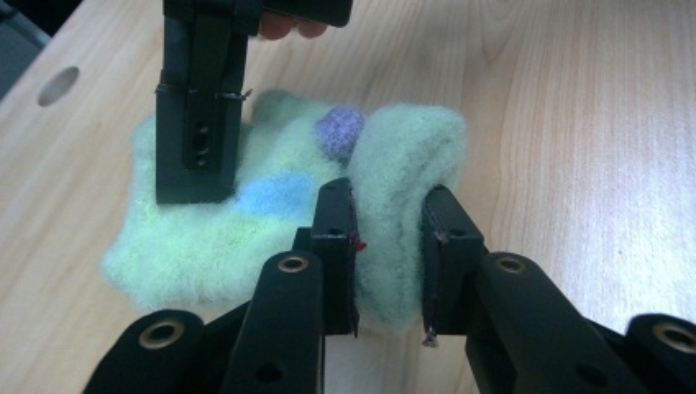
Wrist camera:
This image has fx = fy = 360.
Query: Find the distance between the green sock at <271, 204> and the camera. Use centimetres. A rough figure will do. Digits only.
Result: 10
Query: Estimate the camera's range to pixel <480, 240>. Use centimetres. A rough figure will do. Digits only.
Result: 7
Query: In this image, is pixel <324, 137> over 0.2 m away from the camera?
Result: Nope
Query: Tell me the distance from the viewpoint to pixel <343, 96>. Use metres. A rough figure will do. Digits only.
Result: 0.20
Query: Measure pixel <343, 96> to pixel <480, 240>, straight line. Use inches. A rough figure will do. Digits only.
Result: 6
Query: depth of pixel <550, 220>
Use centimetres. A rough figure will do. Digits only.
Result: 14
